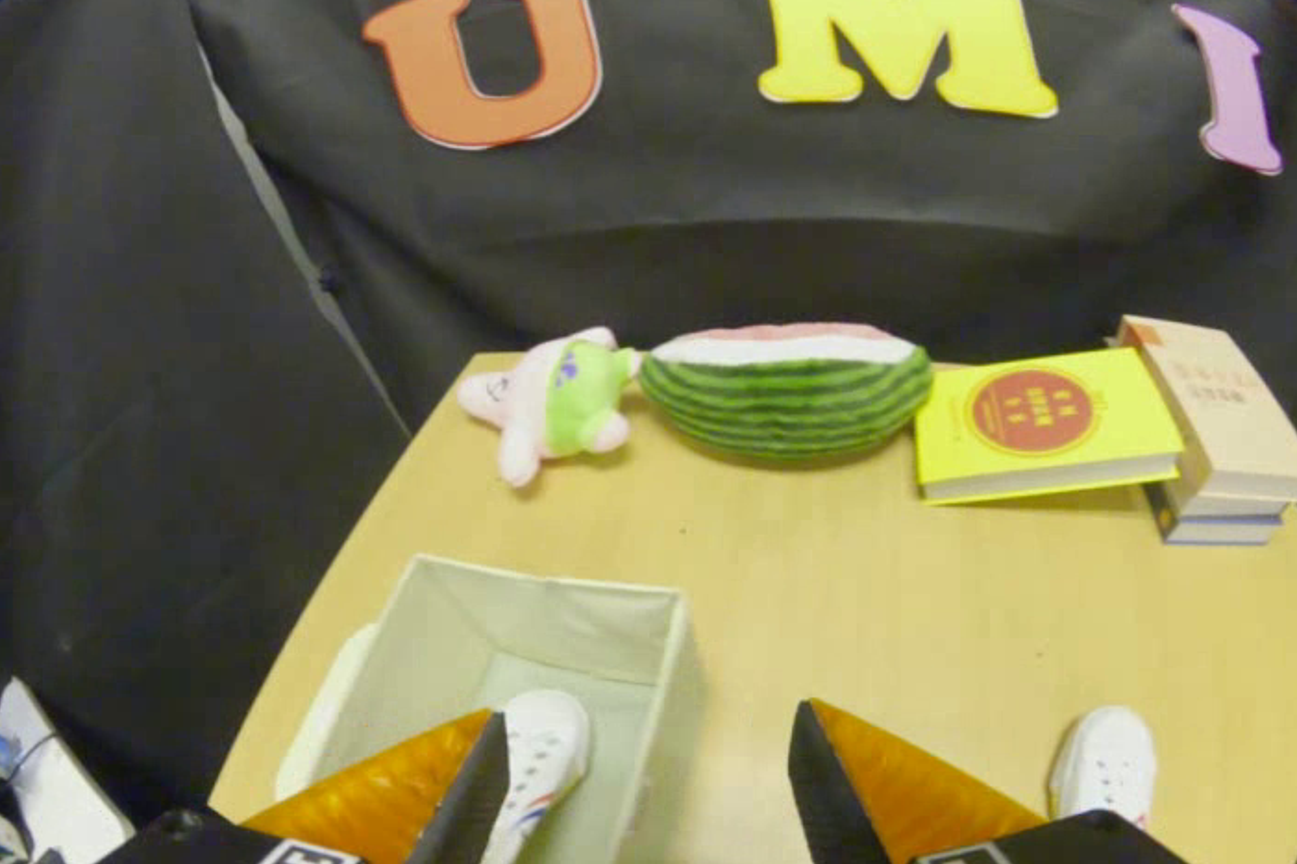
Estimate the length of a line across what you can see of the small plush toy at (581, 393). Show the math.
Real size ≈ 16.2 cm
Edges: (503, 430), (639, 367)
Apparent size = √((639 − 503)² + (430 − 367)²) = 150 px
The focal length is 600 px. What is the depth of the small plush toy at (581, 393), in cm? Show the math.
Depth = focal length × real size ÷ apparent size = 600 × 16.2 ÷ 150 = 64.8 cm
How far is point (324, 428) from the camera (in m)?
0.922
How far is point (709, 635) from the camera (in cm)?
47.2
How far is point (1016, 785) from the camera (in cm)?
32.0
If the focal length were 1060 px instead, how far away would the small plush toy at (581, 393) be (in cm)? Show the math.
Depth = focal length × real size ÷ apparent size = 1060 × 16.2 ÷ 150 = 114.5 cm
